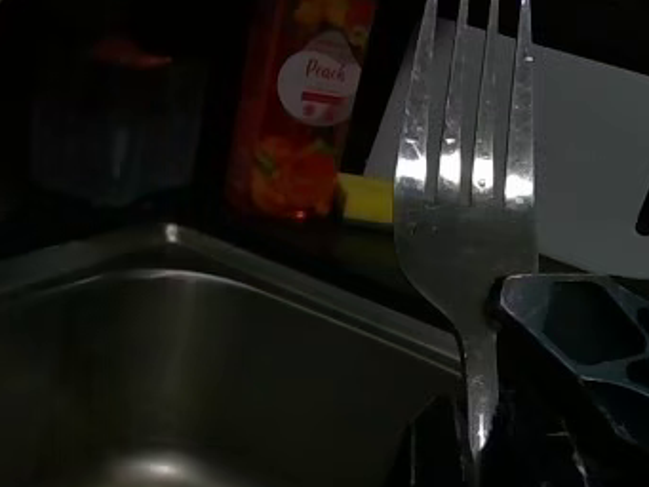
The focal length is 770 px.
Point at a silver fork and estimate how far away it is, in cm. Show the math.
Position in the image: (463, 210)
Endpoints: (396, 238), (535, 238)
Apparent size = 535 - 396 = 139 px
True size: about 2.2 cm
Distance = focal length * true size / apparent size = 770 * 2.2 / 139 = 12.2 cm
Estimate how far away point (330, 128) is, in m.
0.630
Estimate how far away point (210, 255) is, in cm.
60.0
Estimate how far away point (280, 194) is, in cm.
62.7
